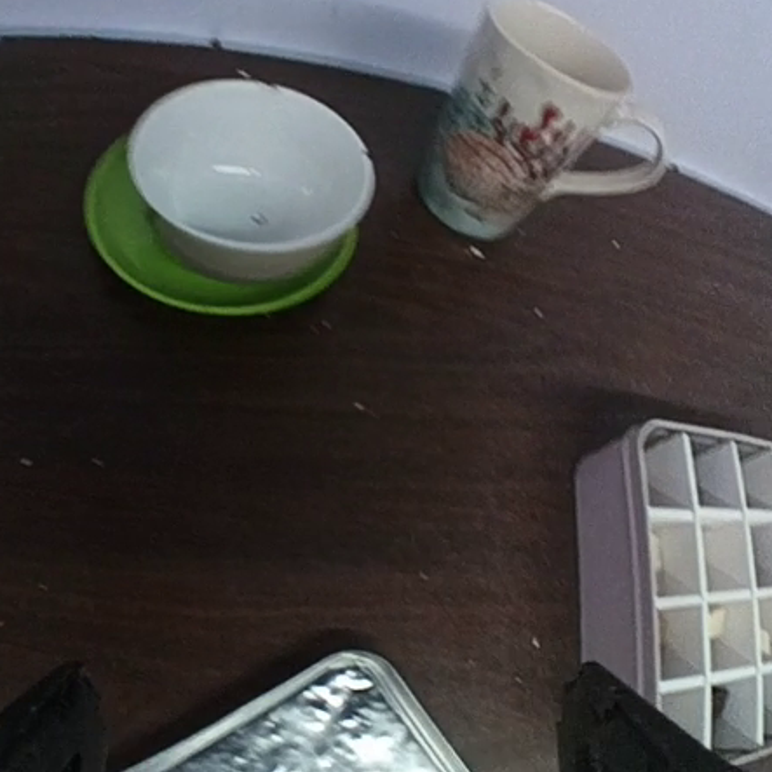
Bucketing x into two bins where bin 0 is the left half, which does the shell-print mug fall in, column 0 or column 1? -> Column 1.
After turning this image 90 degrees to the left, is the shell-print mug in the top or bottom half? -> Top.
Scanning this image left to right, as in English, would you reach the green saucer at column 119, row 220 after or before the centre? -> Before.
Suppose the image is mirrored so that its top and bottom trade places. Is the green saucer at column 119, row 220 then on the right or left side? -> Left.
